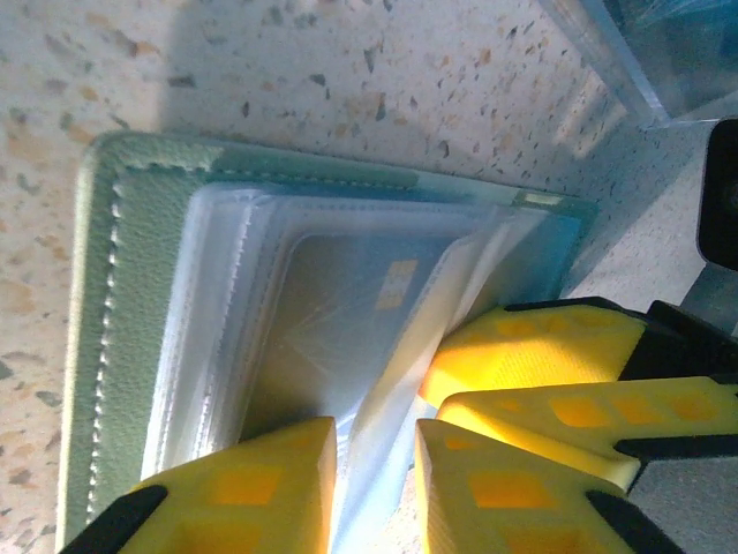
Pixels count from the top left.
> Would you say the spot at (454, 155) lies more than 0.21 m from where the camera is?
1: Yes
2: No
2: No
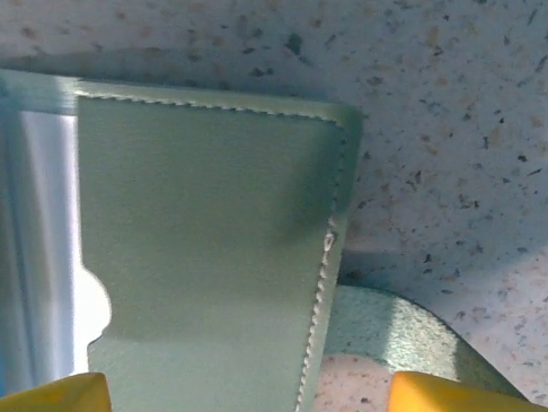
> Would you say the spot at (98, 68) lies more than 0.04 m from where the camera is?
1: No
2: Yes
2: Yes
